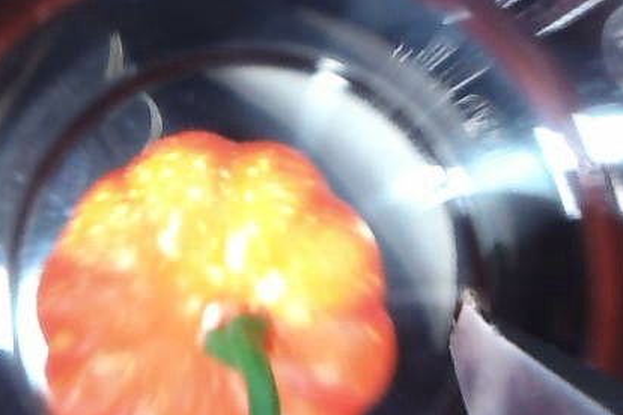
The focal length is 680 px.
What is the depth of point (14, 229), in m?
0.192
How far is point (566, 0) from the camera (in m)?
0.151
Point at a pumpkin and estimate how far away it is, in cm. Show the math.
Pixel: (214, 318)
Endpoints: (42, 324), (384, 308)
Size in pixels = √((384 − 42)² + (324 − 308)²) = 342 px
Physical size ≈ 6.4 cm
Depth = focal length × physical size / size in pixels = 680 × 6.4 / 342 = 12.7 cm
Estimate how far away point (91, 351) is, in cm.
12.5
